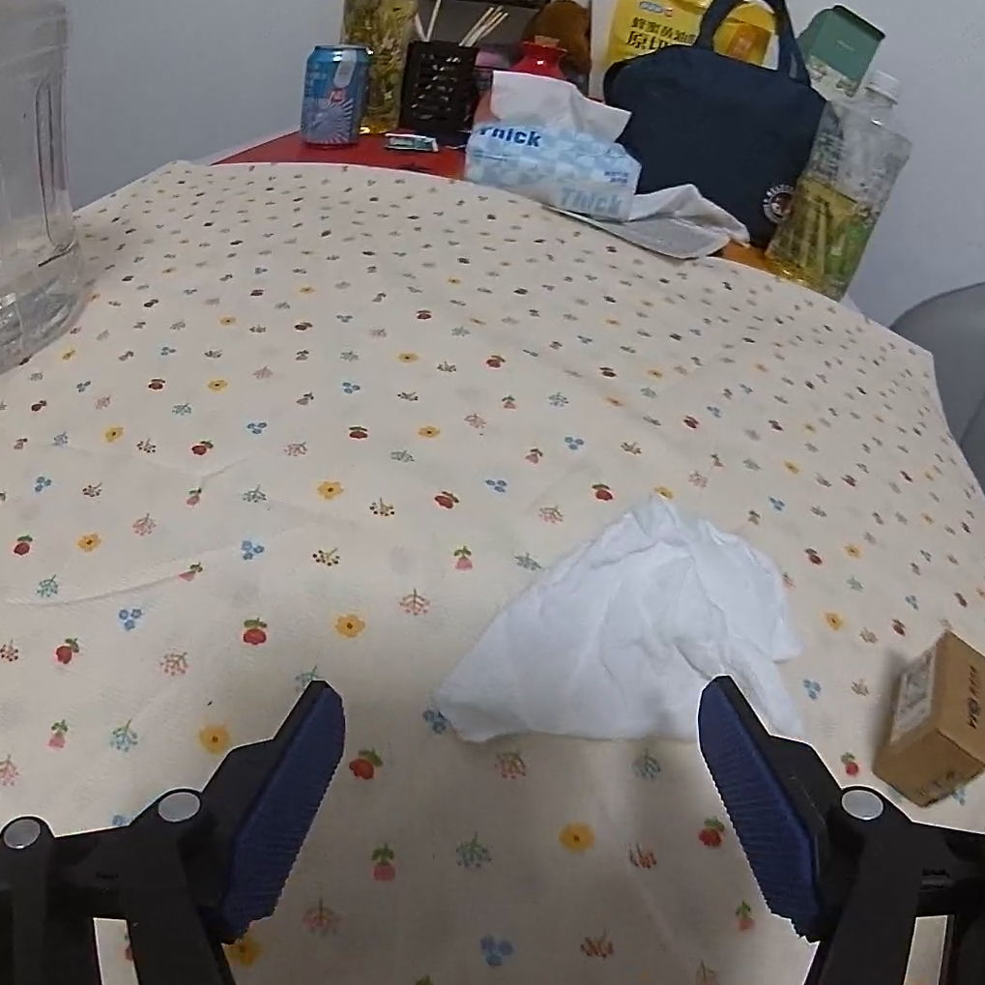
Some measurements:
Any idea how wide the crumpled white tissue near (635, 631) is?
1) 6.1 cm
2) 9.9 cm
1
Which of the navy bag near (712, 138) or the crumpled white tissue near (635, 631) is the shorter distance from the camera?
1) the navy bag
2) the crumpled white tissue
2
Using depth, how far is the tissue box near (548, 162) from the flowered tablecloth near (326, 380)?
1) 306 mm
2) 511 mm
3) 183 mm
1
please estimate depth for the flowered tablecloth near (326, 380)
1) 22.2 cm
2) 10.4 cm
1
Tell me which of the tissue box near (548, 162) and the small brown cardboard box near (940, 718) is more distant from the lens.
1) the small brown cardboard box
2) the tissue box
2
